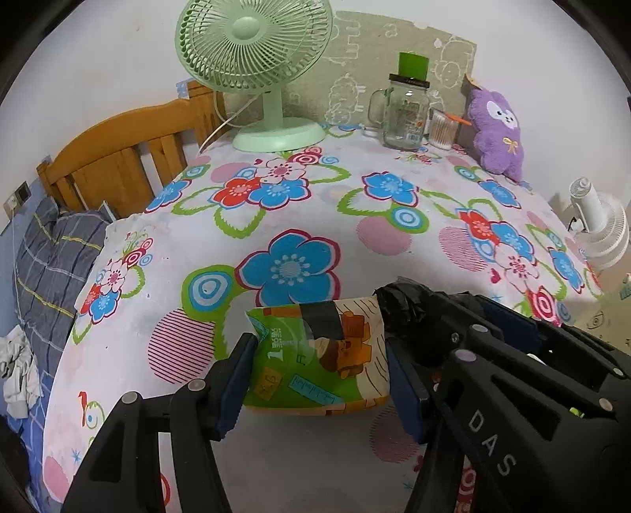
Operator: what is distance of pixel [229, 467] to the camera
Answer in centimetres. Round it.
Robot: 10
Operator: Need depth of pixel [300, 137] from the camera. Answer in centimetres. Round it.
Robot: 36
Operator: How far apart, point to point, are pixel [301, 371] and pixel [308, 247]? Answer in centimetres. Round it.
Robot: 13
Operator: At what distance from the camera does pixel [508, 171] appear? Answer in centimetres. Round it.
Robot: 35
